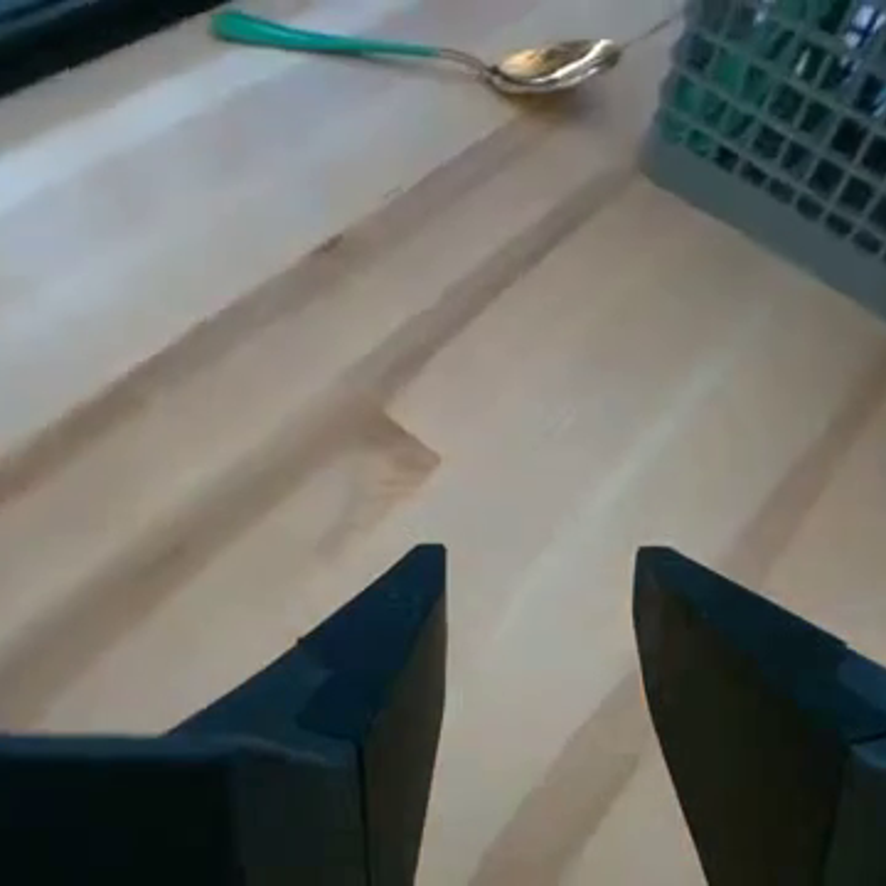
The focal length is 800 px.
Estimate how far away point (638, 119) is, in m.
0.34
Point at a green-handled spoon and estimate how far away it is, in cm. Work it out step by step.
Location: (550, 70)
Endpoints: (228, 41), (606, 70)
Size in pixels = sqrt((606 - 228)^2 + (70 - 41)^2) = 379 px
True size: about 16.4 cm
Distance = focal length * true size / size in pixels = 800 * 16.4 / 379 = 34.6 cm
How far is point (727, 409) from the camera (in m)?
0.26
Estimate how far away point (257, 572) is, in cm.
20.9
